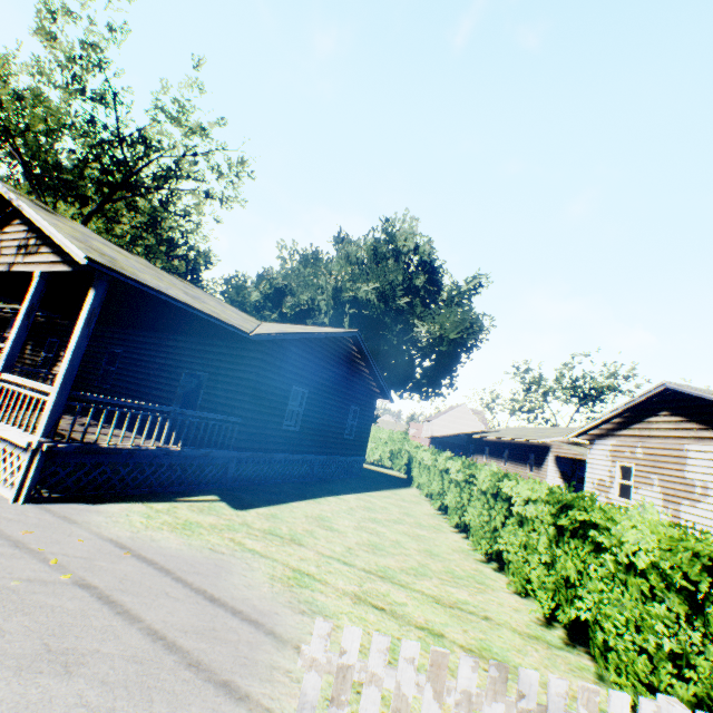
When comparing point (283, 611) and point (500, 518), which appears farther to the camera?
point (500, 518)

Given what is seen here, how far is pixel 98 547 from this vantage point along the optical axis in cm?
541

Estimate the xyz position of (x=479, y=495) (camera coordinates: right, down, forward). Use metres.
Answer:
(3.47, 3.91, 10.04)

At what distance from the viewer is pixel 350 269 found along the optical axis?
3803 cm

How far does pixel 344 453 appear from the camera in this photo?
687 inches

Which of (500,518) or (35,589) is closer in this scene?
(35,589)

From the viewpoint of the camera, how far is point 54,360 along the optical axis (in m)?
16.5

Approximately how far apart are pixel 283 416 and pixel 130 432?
15.2 feet

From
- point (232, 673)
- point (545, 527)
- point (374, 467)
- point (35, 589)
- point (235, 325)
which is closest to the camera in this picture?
point (232, 673)

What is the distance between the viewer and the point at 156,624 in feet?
13.0

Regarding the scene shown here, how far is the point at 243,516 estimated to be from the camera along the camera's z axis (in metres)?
8.40

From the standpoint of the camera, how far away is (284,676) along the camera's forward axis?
3613 millimetres

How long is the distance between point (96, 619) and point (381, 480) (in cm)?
1718

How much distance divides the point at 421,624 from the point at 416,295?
40558mm

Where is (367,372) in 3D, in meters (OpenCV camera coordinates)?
(0.56, 0.85, 18.73)

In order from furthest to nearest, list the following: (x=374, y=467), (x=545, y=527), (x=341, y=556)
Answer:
1. (x=374, y=467)
2. (x=341, y=556)
3. (x=545, y=527)

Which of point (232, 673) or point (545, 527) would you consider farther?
point (545, 527)

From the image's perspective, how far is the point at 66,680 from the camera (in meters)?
3.03

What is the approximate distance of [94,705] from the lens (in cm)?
285

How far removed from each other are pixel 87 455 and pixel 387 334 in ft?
96.3

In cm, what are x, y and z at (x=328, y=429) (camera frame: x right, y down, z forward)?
(-125, 322, 1573)

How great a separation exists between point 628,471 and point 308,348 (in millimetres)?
16963

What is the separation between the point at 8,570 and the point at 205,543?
2.68 m
